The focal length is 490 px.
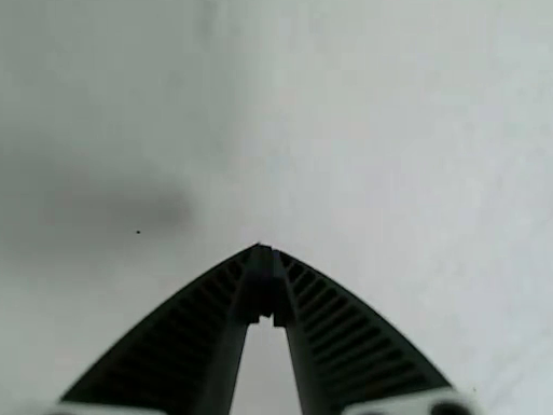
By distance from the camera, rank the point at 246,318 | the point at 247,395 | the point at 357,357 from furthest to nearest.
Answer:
the point at 247,395
the point at 246,318
the point at 357,357

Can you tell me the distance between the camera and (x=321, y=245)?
152 millimetres

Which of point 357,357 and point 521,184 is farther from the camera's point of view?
point 521,184

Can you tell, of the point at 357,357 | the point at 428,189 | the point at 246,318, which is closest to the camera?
the point at 357,357

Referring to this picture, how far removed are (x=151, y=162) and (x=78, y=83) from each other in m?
0.03

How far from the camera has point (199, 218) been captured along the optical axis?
14.7 cm

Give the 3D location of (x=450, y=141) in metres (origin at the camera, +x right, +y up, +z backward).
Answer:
(0.049, 0.018, -0.135)

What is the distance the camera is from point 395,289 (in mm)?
160

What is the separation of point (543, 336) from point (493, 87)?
9.6 centimetres

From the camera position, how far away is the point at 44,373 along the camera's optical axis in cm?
17.9

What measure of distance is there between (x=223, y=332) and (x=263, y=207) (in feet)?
0.18

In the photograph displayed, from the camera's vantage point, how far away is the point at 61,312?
0.17 metres

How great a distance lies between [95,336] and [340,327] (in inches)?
4.12

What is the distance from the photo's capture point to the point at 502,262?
0.507ft

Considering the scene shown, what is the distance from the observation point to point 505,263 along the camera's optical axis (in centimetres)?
15.5

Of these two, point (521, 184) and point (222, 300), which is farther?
point (521, 184)

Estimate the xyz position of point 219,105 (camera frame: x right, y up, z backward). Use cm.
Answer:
(-1.5, 2.7, -13.0)

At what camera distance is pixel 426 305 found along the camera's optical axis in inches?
6.43

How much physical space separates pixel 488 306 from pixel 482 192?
0.146 feet

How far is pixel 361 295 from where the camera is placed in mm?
161

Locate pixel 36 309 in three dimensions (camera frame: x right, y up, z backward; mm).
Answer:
(-78, -33, -164)

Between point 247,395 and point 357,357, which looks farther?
point 247,395

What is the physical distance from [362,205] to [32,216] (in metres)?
0.10
